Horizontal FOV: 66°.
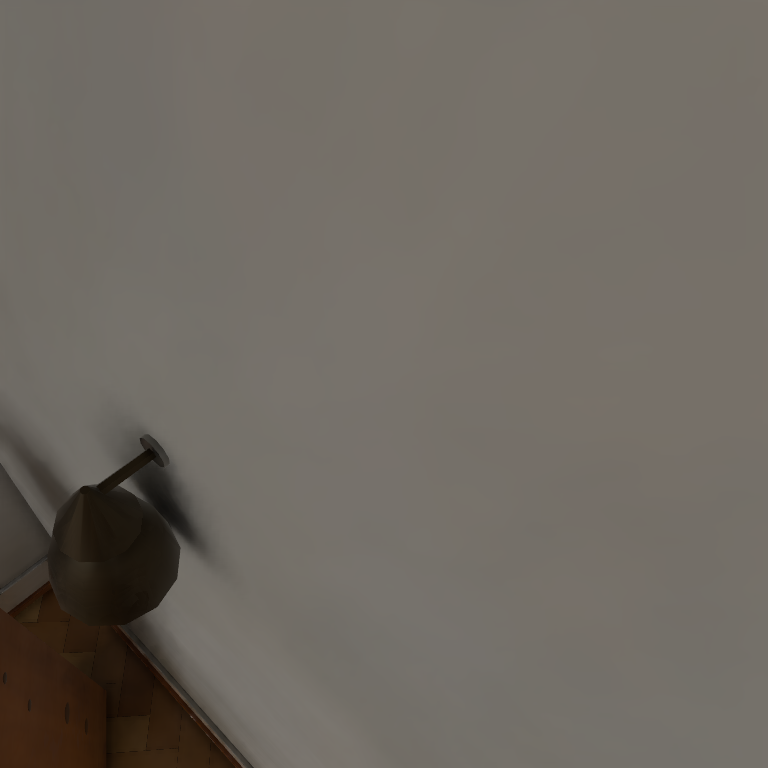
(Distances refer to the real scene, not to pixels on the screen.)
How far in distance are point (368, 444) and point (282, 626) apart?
219 mm

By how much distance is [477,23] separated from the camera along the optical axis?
0.229 ft

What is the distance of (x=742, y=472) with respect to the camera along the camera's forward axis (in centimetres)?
8.1

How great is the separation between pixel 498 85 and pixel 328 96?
1.18 inches

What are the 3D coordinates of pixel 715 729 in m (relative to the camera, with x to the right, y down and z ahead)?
(0.066, 0.069, 0.118)

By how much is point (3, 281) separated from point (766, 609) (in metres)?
0.329

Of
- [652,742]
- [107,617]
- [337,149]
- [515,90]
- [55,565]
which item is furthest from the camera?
[107,617]

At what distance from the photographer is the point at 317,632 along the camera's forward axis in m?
0.281

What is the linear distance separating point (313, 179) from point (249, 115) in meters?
0.017

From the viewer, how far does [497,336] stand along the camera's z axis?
0.316ft

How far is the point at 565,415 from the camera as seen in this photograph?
96 mm

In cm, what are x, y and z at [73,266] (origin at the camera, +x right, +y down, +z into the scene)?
(-11.1, -4.2, 21.2)

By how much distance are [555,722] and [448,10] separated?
6.79 inches

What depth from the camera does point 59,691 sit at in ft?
3.305

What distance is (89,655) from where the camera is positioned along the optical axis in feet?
5.005

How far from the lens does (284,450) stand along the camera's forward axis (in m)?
0.181

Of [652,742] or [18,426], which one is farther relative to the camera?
[18,426]

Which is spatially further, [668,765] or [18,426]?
[18,426]

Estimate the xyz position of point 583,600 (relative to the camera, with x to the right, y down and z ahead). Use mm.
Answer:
(41, 45, 123)

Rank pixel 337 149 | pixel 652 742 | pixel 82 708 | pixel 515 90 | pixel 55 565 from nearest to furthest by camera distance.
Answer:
pixel 515 90 < pixel 337 149 < pixel 652 742 < pixel 55 565 < pixel 82 708

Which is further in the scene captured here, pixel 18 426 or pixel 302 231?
pixel 18 426

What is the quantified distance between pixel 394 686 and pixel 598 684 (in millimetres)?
132

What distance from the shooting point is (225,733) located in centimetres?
131.4
